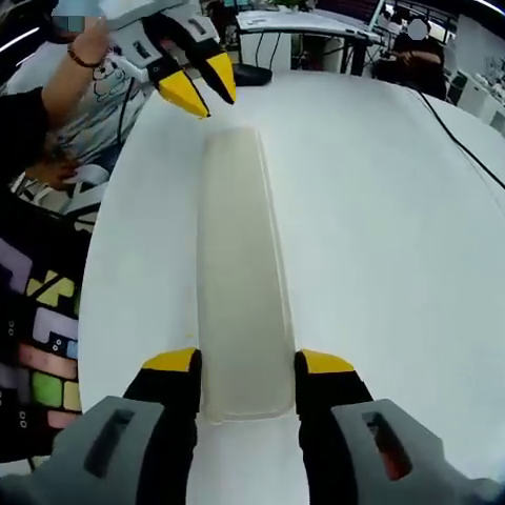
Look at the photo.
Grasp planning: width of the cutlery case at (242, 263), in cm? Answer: 4.9cm
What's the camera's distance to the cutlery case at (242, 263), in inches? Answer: 4.9in
